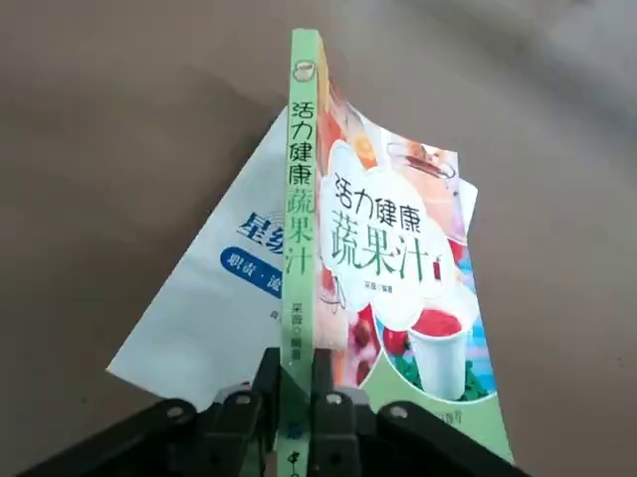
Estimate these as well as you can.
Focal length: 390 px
> What's the front-to-back distance from the point at (337,226) to the point at (40,103), relative to the camera? Round it.
5 cm
> What's the front-to-back distance from the point at (34,61) to the point at (479,92), relative to the camera? Round it.
18 cm
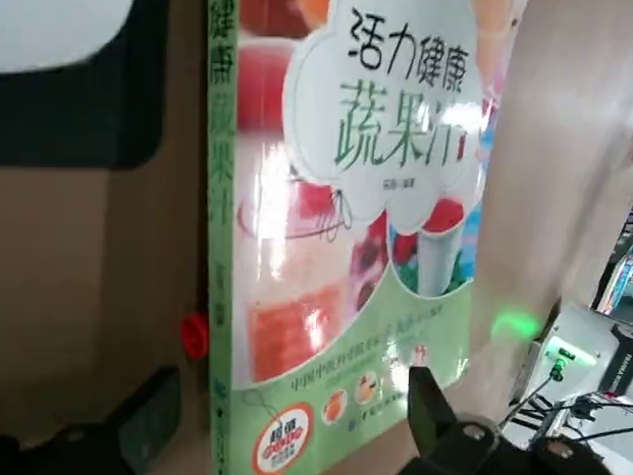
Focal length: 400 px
> What's the front-to-back distance from the point at (311,385) to the point at (610,18), relative to the camera? Round it.
22 cm
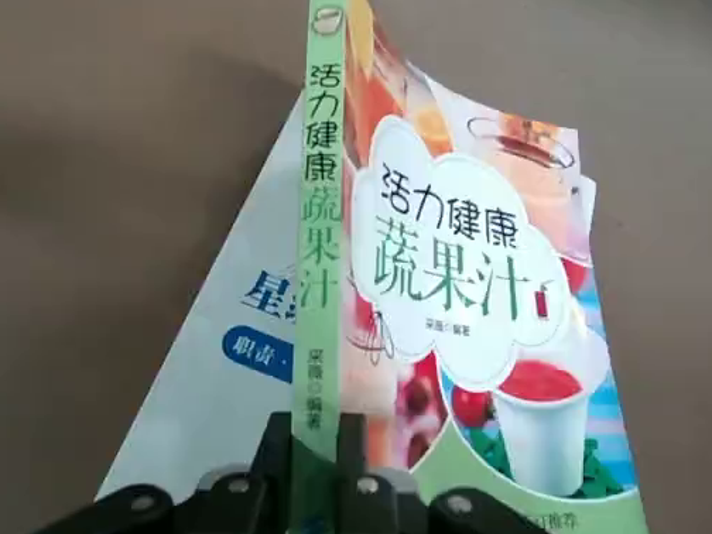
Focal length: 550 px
> What's the front-to-back distance from the point at (322,365) to the point at (431,267), relative to the camera? Round it.
8 cm
